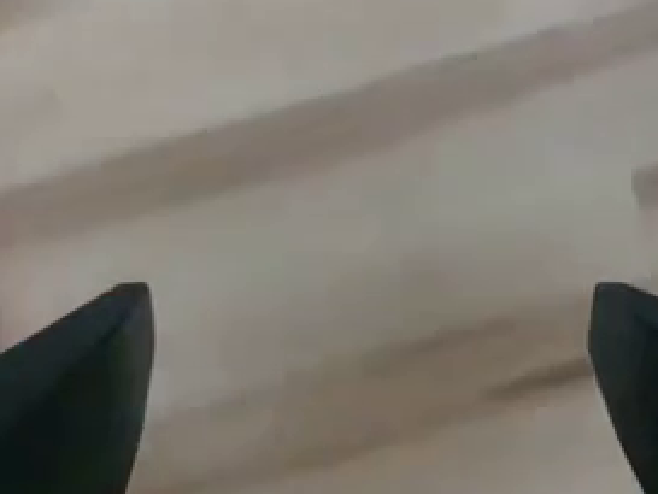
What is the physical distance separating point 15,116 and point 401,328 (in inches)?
4.99

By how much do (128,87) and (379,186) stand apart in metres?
0.078

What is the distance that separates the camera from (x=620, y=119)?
0.705ft

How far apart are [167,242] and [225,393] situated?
4.6 cm

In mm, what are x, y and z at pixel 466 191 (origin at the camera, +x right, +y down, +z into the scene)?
(38, -16, 218)

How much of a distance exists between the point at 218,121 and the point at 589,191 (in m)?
0.105

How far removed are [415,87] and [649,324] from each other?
5.34 inches

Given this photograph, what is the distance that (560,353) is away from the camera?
0.217 meters

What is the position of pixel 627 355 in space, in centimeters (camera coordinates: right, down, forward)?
(3.8, 1.3, 10.0)

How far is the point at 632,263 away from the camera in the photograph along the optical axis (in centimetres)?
21.5

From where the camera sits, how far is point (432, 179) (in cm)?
21.8

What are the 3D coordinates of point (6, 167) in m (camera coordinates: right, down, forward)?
(-0.094, -0.023, 0.225)

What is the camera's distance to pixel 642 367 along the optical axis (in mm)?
97

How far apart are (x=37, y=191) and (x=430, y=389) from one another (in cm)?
12.5

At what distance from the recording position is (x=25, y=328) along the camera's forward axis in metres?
0.226

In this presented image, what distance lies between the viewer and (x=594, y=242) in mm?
216

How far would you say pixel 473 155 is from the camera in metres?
0.217

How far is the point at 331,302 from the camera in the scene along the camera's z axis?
22.1cm
